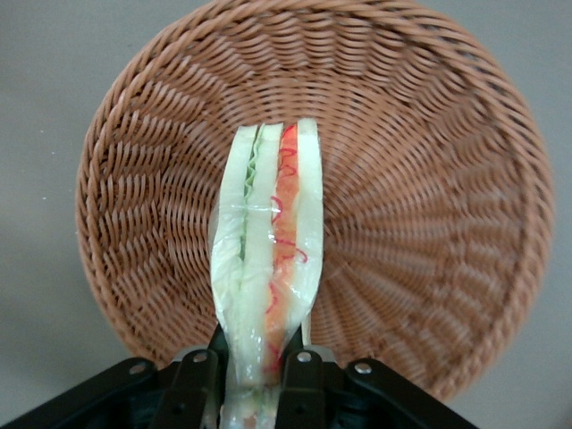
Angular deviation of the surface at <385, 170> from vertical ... 89°
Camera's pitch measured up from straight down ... 14°
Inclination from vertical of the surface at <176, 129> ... 33°
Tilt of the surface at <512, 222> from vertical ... 28°
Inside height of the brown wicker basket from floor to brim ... 2 in
